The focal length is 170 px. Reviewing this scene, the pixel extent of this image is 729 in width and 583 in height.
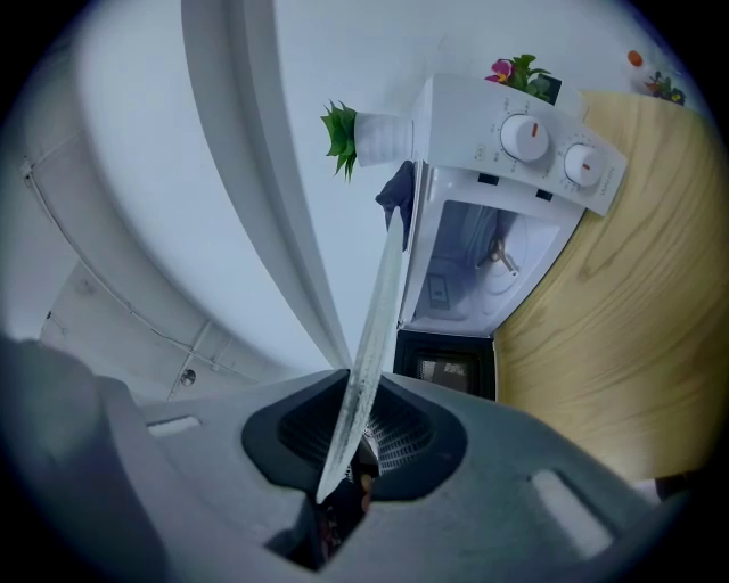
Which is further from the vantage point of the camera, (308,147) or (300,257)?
(300,257)

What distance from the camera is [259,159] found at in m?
0.41

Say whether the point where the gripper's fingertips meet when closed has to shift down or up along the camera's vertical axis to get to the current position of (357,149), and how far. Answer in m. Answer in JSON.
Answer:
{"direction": "up", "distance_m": 0.292}

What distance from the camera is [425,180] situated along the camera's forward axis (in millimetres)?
162

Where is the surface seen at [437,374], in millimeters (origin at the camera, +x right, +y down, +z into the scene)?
(167, 187, 347)

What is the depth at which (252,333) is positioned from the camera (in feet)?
4.67

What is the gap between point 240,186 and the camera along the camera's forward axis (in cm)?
39.7

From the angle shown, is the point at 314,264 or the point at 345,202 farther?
the point at 314,264

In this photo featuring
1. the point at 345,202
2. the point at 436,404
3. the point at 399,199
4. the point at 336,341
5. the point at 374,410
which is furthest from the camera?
the point at 336,341

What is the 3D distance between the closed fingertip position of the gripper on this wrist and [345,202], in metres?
0.50

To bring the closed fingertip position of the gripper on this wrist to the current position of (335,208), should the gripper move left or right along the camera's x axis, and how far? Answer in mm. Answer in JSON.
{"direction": "left", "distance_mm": 82}

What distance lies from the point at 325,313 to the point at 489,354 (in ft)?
3.01

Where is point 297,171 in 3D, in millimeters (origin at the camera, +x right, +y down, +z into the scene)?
(-194, -353, 433)

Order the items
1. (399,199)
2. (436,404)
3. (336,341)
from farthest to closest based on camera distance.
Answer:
(336,341), (399,199), (436,404)

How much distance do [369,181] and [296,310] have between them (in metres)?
0.69

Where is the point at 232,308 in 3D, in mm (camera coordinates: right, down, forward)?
(-922, 124, 1048)

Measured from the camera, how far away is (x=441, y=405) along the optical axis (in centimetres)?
6.4

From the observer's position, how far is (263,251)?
0.56 metres

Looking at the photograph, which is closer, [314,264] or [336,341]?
[314,264]

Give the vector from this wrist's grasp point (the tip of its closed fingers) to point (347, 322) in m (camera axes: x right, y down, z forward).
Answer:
(-0.094, 0.158, 0.999)

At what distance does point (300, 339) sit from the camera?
1.17m

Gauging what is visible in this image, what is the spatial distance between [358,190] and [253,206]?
13.39 inches

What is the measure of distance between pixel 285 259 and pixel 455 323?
0.67m

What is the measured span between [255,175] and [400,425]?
2.184ft

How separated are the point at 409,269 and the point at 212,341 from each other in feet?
8.59

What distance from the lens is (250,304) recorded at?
2.977 ft

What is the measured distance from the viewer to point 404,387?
0.08m
